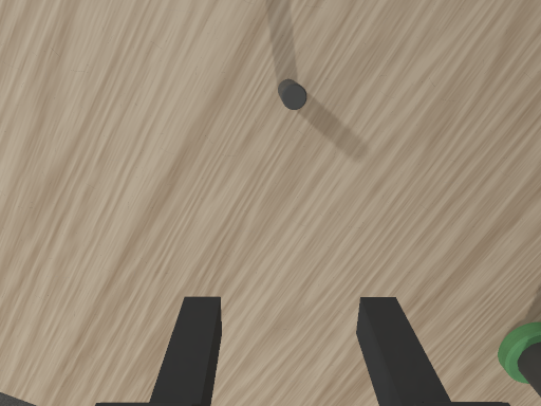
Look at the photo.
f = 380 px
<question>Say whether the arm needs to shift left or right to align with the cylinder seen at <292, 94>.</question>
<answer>I'm going with right.</answer>
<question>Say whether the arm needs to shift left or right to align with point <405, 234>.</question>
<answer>I'm going with right.</answer>
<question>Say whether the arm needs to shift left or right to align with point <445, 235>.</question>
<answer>I'm going with right.</answer>
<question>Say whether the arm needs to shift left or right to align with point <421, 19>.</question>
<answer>I'm going with right.</answer>
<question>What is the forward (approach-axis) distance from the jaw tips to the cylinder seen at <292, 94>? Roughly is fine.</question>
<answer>About 21 centimeters along the axis.</answer>
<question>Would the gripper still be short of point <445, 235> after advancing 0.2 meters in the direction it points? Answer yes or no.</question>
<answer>Yes</answer>
